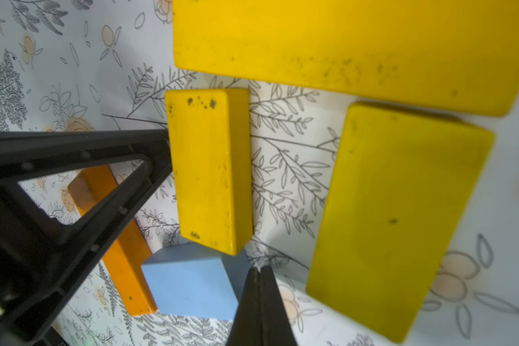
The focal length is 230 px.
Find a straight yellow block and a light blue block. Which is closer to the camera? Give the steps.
Straight yellow block: at (206, 114), depth ≈ 8.1 cm
Light blue block: at (195, 277), depth ≈ 10.2 cm
Compare the depths: 8.1 < 10.2
Answer: straight yellow block
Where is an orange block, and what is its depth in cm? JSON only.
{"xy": [129, 282], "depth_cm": 13.6}
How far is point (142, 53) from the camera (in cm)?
11.1
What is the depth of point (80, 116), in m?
0.149
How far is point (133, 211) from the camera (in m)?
0.096
